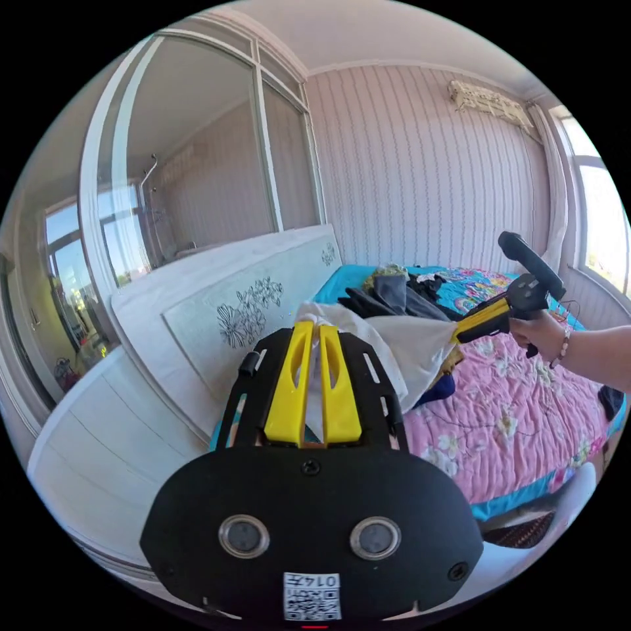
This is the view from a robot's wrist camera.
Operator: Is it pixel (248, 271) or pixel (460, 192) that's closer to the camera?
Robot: pixel (248, 271)
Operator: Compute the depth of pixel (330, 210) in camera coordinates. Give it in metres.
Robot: approximately 2.19 m
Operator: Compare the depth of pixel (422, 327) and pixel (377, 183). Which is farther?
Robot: pixel (377, 183)
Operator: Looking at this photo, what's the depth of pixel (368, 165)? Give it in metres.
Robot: approximately 1.72 m
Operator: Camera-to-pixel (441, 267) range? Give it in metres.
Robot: approximately 2.04 m
